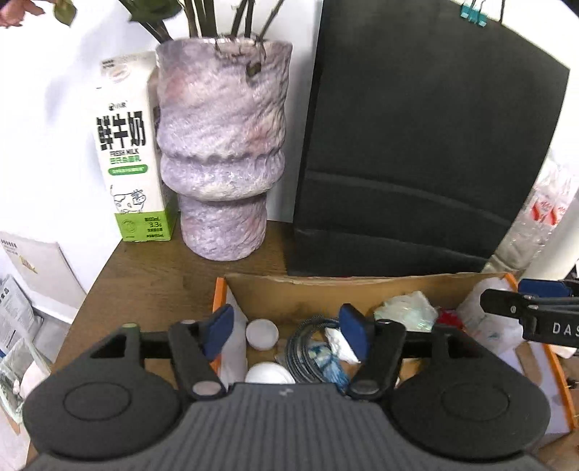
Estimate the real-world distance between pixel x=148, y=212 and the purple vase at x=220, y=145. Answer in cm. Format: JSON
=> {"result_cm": 14.9}
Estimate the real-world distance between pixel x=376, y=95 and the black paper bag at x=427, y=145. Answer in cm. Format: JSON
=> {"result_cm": 6.6}
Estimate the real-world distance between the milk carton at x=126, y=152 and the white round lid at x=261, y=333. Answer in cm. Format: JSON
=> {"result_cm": 23.1}
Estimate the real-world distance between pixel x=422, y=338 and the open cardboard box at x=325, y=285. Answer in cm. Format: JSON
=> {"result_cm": 13.6}
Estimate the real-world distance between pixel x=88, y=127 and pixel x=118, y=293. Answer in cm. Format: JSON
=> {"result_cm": 27.4}
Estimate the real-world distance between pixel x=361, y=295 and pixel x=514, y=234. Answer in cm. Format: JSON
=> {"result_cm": 31.4}
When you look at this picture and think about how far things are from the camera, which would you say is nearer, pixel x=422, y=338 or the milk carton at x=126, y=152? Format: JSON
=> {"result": "pixel x=422, y=338"}
